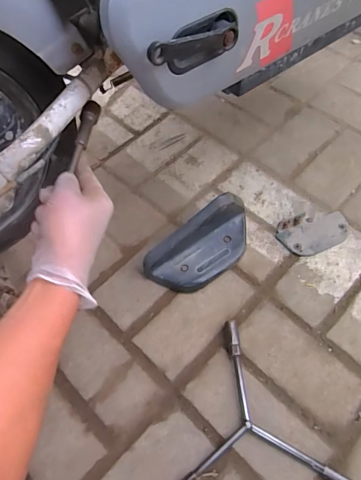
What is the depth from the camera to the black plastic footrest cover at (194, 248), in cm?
55.2
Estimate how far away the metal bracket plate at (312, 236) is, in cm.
59.1
